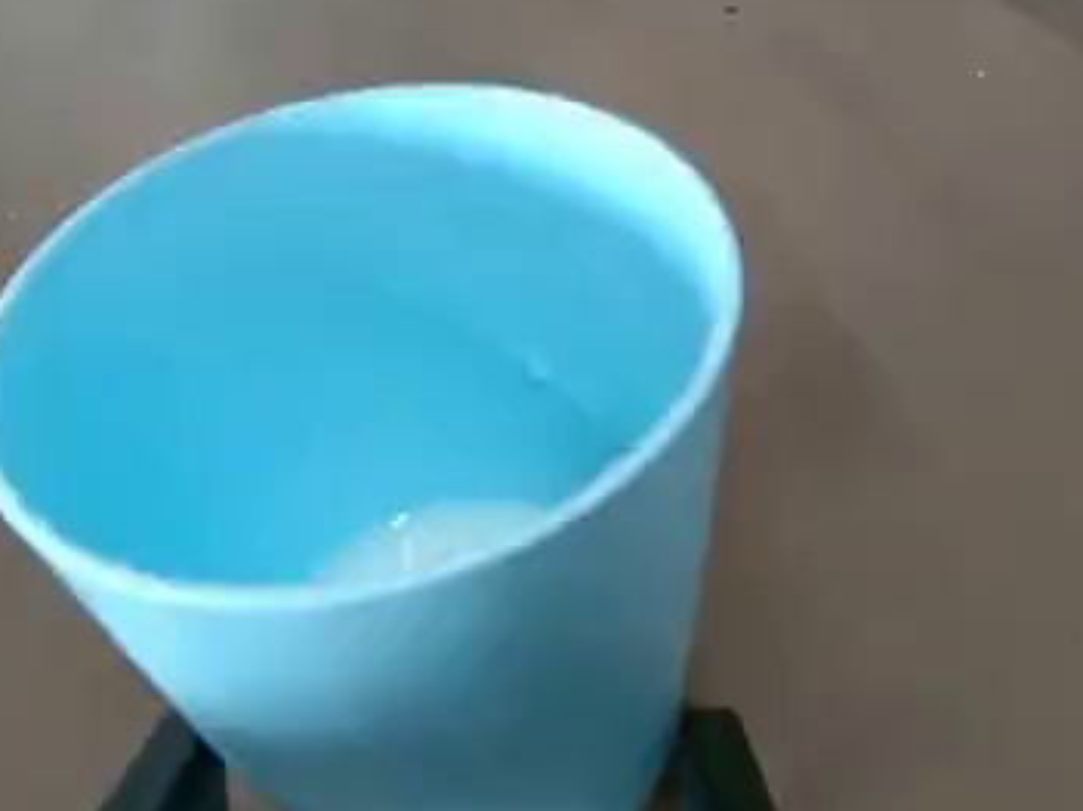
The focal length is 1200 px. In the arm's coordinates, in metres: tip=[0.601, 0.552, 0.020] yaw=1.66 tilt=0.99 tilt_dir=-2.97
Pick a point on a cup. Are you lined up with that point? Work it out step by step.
Cup: at (362, 476)
Spot straight below the gripper: (475, 797)
Gap right in the image ≈ -0.013 m
Gap up in the image ≈ 0.035 m
Image right, in the arm's axes = (cos(yaw), sin(yaw)) = (cos(1.66), sin(1.66)) = (-0.089, 0.996)
Image up, in the arm's axes = (-sin(yaw), cos(yaw)) = (-0.996, -0.089)
Move = gap right · image right + gap up · image up = -0.013 · (-0.089, 0.996) + 0.035 · (-0.996, -0.089) = (-0.034, -0.016) m
Target = tip + move = (0.601, 0.552) + (-0.034, -0.016) = (0.567, 0.536) m
Length of the move = √((-0.034)² + (-0.016)²) = 0.038 m
Lined up (within 0.02 m)? 0.038 ≥ 0.02, so no
